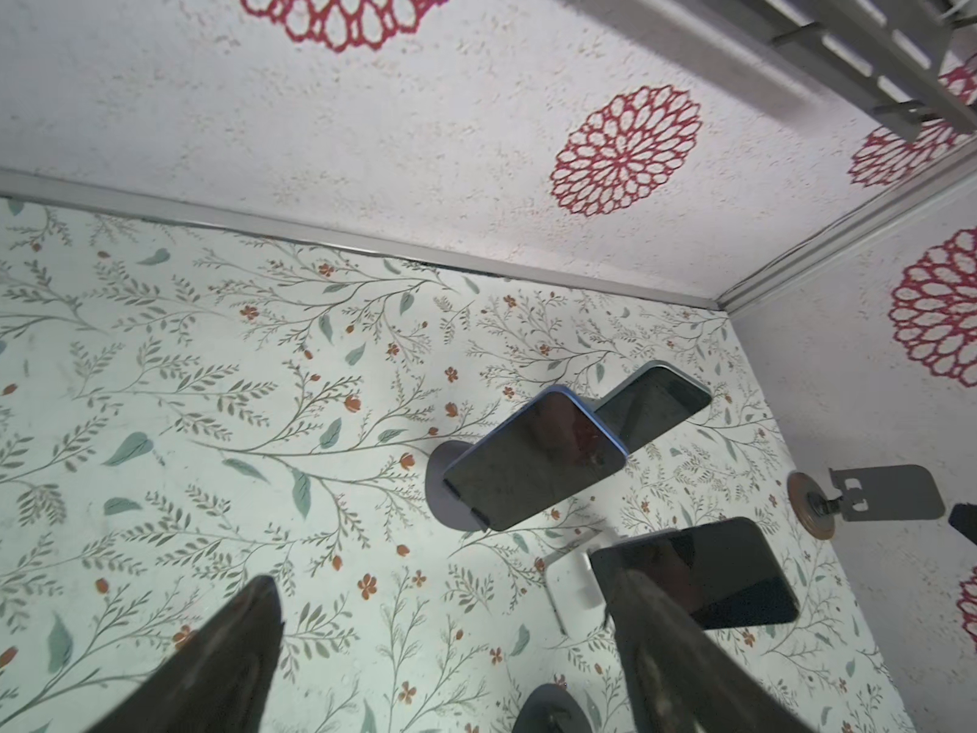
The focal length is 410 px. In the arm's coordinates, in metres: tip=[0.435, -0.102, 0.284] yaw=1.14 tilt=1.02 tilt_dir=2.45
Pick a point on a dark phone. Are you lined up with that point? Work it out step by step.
Dark phone: at (661, 395)
Spot straight below the gripper: (309, 604)
Error right in the picture ≈ 0.266 m
Error up in the picture ≈ 0.151 m
Picture right, in the arm's axes = (cos(yaw), sin(yaw)) = (cos(1.14), sin(1.14)) = (0.418, 0.909)
Picture up, in the arm's axes = (-sin(yaw), cos(yaw)) = (-0.909, 0.418)
Move = error right × picture right + error up × picture up = 0.266 × (0.418, 0.909) + 0.151 × (-0.909, 0.418) = (-0.026, 0.305) m
New position = tip + move = (0.435, -0.102) + (-0.026, 0.305) = (0.409, 0.203) m
Length of the move = √((-0.026)² + 0.305²) = 0.306 m
Lined up (within 0.02 m)? 0.306 ≥ 0.02, so no
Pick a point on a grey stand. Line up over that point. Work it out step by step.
Grey stand: at (449, 510)
Spot straight below the gripper: (309, 604)
Error right in the picture ≈ 0.116 m
Error up in the picture ≈ 0.072 m
Picture right, in the arm's axes = (cos(yaw), sin(yaw)) = (cos(1.14), sin(1.14)) = (0.418, 0.909)
Picture up, in the arm's axes = (-sin(yaw), cos(yaw)) = (-0.909, 0.418)
Move = error right × picture right + error up × picture up = 0.116 × (0.418, 0.909) + 0.072 × (-0.909, 0.418) = (-0.017, 0.136) m
New position = tip + move = (0.435, -0.102) + (-0.017, 0.136) = (0.418, 0.034) m
Length of the move = √((-0.017)² + 0.136²) = 0.137 m
Lined up to begin with (within 0.02 m)? 0.137 ≥ 0.02, so no
